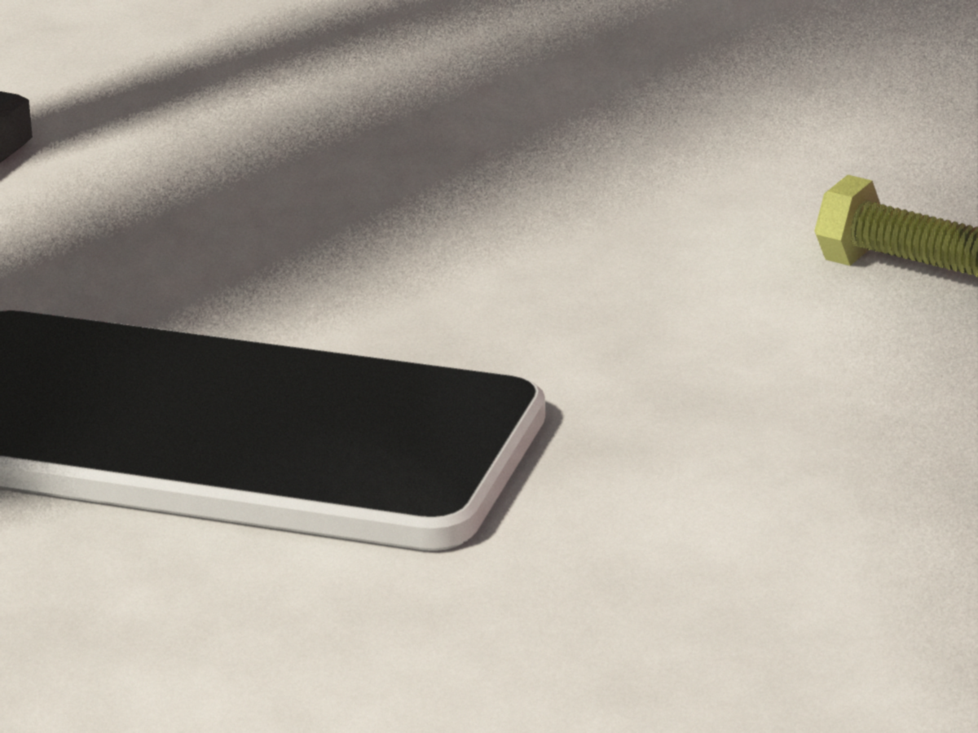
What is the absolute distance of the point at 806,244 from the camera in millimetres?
895

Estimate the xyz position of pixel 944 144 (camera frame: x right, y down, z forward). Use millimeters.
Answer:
(119, -58, 944)

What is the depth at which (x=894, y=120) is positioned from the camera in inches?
37.69

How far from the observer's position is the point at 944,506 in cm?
78.2

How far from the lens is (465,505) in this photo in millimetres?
772

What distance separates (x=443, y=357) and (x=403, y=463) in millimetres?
65

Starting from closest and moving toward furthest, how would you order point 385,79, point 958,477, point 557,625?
point 557,625 → point 958,477 → point 385,79

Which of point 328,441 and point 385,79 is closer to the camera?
point 328,441

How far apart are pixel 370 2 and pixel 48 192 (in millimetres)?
145

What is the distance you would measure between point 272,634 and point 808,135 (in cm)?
27.0

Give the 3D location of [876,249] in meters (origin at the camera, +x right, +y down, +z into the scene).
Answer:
(0.094, -0.028, 0.880)

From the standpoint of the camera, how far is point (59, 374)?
827 mm

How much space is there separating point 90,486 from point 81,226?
140mm

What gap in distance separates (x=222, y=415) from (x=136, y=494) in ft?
0.107

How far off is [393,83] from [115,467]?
0.228 metres

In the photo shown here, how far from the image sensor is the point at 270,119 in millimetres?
968

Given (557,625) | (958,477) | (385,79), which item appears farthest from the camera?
(385,79)

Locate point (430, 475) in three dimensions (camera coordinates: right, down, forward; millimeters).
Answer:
(-13, 24, 783)

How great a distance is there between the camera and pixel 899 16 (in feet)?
3.342

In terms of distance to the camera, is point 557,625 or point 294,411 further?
point 294,411

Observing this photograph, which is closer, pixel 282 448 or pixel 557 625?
pixel 557 625

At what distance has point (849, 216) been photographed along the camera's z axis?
2.875ft

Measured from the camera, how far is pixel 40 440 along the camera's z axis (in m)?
0.801
